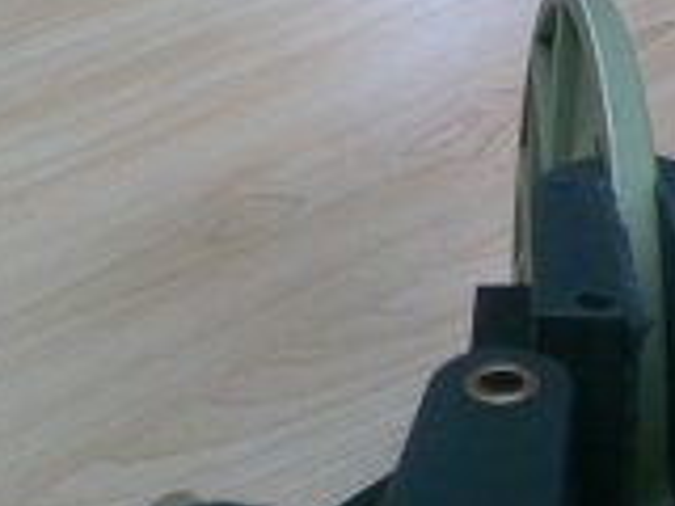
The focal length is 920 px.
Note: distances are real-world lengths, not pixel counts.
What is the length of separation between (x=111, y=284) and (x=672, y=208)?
0.234 metres

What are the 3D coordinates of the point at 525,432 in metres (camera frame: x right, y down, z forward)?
(0.014, 0.013, 0.067)

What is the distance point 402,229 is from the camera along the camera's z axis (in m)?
0.305

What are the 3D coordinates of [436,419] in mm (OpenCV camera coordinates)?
(8, 12, 70)

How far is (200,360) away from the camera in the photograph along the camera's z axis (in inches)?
11.18

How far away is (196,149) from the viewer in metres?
0.331

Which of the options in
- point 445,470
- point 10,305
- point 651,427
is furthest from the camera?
point 10,305

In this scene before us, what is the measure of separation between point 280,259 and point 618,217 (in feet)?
0.707

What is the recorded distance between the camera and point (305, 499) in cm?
25.7

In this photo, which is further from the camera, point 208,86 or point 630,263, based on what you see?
point 208,86

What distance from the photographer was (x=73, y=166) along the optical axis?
12.99 inches

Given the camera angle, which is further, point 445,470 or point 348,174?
point 348,174

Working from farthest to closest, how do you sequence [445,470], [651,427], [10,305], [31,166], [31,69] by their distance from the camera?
[31,69]
[31,166]
[10,305]
[651,427]
[445,470]

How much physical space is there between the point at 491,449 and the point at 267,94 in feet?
0.948

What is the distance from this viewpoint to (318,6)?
0.370 metres

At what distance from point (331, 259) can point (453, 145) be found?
0.063 m

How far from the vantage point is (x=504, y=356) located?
0.076m

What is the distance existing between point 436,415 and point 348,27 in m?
0.309

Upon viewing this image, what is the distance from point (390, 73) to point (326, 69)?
0.078ft

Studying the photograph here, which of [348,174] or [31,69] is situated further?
[31,69]

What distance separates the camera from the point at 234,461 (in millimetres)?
265

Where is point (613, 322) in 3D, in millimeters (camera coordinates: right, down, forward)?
(23, 6, 76)

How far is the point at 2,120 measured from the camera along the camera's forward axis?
0.343 metres
